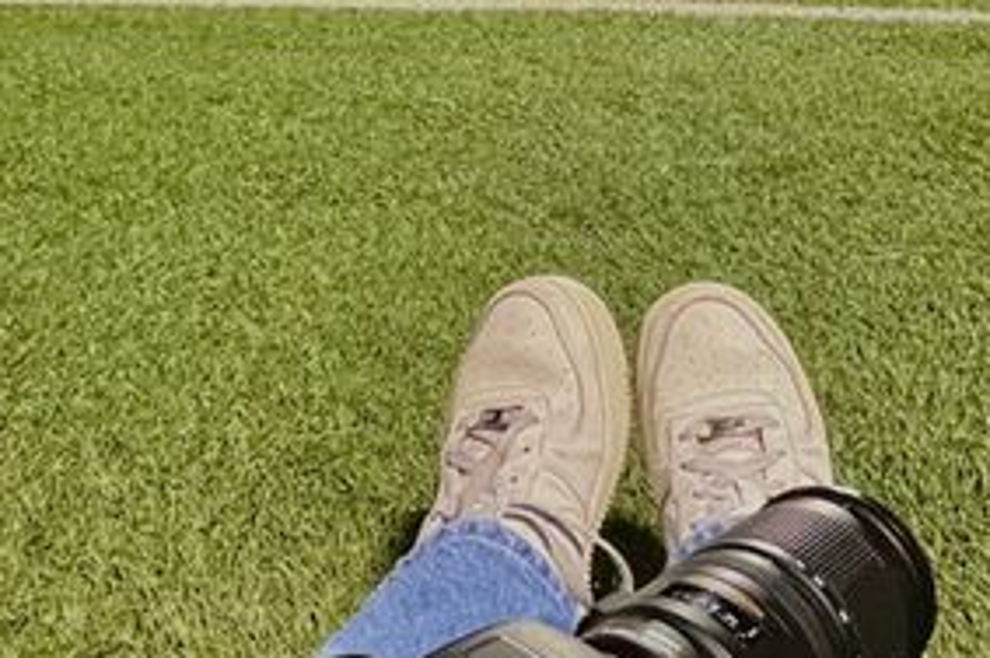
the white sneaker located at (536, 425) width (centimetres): 8.2
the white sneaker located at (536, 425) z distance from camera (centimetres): 81.4
